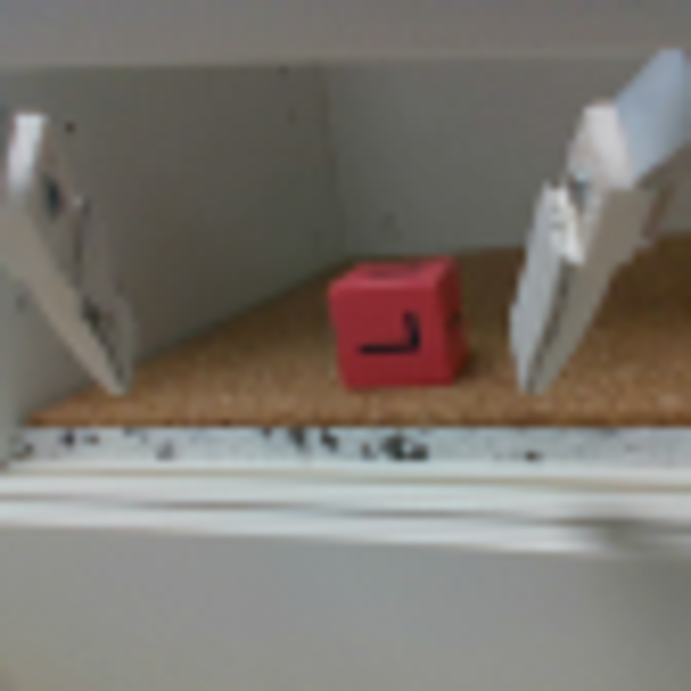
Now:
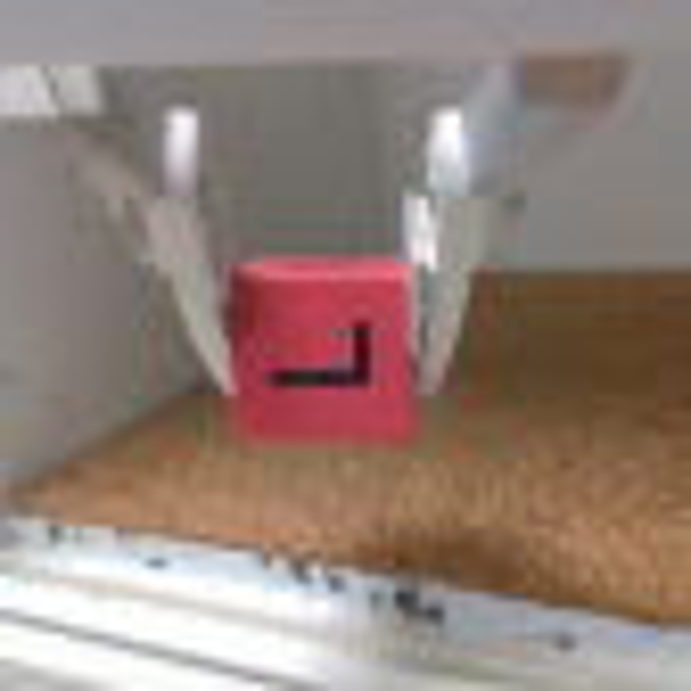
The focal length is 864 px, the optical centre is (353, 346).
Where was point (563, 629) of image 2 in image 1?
[530, 447]
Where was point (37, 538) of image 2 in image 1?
[51, 446]
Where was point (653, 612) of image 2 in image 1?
[605, 418]
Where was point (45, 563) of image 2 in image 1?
[59, 465]
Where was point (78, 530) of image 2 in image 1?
[88, 432]
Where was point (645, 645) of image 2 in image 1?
[600, 448]
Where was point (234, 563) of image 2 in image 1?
[237, 439]
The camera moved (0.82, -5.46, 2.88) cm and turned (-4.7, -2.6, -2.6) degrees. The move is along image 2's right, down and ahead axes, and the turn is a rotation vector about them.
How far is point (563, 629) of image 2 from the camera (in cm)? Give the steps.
In image 1: (530, 447)
Lens distortion: small
With the camera's turn undone = (530, 447) rotated by (4.7, 2.6, 2.6) degrees = (567, 385)
Shift in y = 385 - 629 = -244 px
Pixels from centre = 385 - 346 = 39 px
Depth = (focal length × move down - pixels from centre × move ahead) / shift = (864 × (-5.46) - 39 × 2.88) / (-244) = (-4717.44 - 112.32) / (-244) = -4829.76 / (-244) = 19.8 cm
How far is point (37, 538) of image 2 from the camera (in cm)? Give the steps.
In image 1: (51, 446)
Lens distortion: small
With the camera's turn undone = (51, 446) rotated by (4.7, 2.6, 2.6) degrees = (93, 361)
Shift in y = 361 - 538 = -177 px
Pixels from centre = 361 - 346 = 15 px
Depth = (focal length × move down - pixels from centre × move ahead) / shift = (864 × (-5.46) - 15 × 2.88) / (-177) = (-4717.44 - 43.2) / (-177) = -4760.64 / (-177) = 26.9 cm
